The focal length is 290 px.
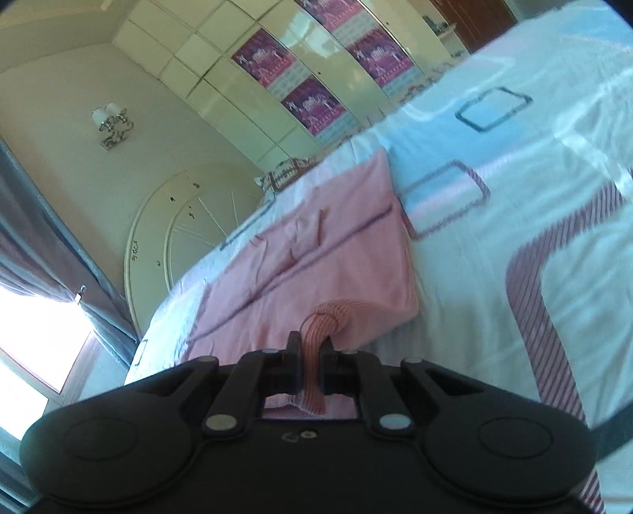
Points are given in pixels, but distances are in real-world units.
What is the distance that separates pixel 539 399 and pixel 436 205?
0.230 m

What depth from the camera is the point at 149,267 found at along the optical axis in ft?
4.206

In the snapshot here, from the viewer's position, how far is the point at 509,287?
17.9 centimetres

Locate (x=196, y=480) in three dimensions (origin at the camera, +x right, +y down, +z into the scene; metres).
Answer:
(-0.020, 0.037, 0.039)

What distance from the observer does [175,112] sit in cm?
205.6

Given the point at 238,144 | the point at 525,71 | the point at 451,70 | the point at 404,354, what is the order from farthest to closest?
the point at 238,144
the point at 451,70
the point at 525,71
the point at 404,354

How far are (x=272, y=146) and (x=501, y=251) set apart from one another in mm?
2628

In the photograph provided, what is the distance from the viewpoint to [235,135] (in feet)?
8.068

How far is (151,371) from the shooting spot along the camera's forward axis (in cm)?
67.6

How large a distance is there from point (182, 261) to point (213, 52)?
189.0cm

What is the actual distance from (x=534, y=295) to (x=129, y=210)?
172.1 cm

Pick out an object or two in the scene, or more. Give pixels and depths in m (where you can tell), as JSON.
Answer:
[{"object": "curtained window", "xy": [40, 336]}, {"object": "bedspread", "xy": [514, 198], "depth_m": 0.217}, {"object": "rounded white headboard", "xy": [190, 222], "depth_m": 1.628}]

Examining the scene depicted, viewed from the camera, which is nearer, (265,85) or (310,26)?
(310,26)

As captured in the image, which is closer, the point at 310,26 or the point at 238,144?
the point at 310,26

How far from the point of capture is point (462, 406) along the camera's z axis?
0.191 feet

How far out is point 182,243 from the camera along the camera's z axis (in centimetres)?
151.8

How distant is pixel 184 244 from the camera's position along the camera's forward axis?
1.529 m

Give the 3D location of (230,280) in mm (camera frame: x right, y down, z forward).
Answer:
(-175, 22, 629)
